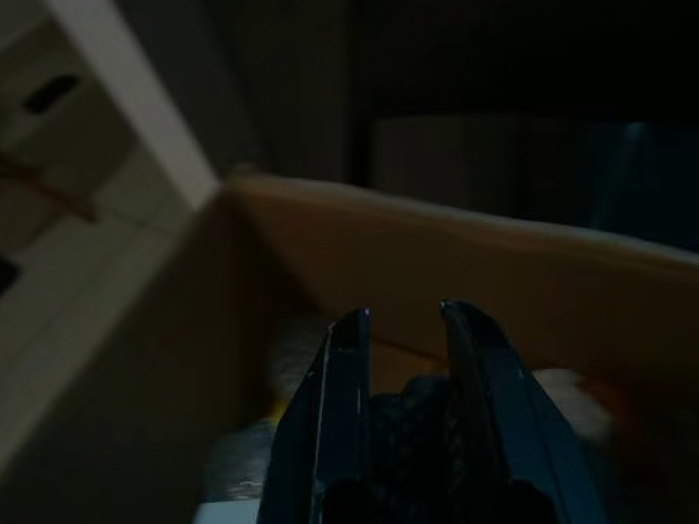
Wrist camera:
- Can you tell how far the spot at pixel (334, 460) is from the camera?
- 6.9 centimetres
- In this picture, how far from the camera is the spot at pixel (544, 445)?
- 7.0 centimetres
- Which is the more distant of the spot at pixel (78, 374) and the spot at pixel (490, 351)?
- the spot at pixel (78, 374)
